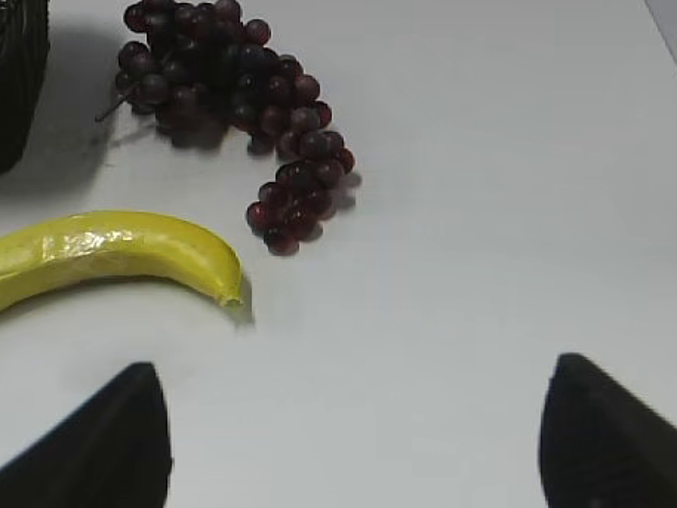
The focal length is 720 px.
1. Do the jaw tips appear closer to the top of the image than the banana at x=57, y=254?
no
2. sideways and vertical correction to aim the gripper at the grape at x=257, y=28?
6.1 cm to the left, 1.8 cm up
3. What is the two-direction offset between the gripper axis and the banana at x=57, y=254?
15.8 cm to the left, 8.2 cm down
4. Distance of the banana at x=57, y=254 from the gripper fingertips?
32.0 cm
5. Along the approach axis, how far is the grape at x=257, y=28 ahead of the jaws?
40.7 cm
